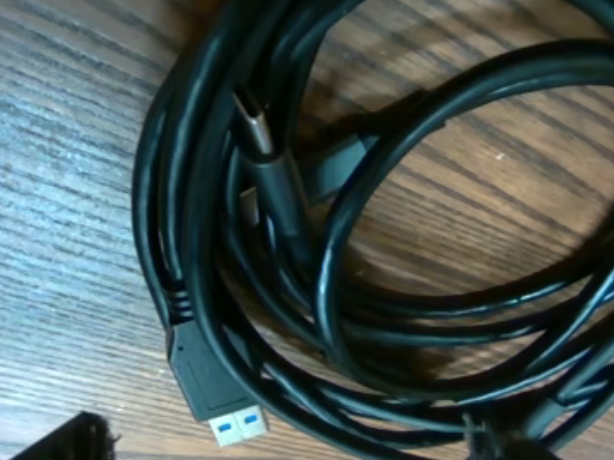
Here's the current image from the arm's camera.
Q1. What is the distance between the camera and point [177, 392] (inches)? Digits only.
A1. 6.2

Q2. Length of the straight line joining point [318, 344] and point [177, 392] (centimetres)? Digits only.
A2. 5.2

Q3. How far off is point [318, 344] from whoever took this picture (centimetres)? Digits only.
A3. 13.0

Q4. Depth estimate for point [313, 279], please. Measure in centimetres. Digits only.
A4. 11.3

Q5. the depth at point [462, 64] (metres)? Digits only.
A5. 0.108

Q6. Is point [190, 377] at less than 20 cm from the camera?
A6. yes

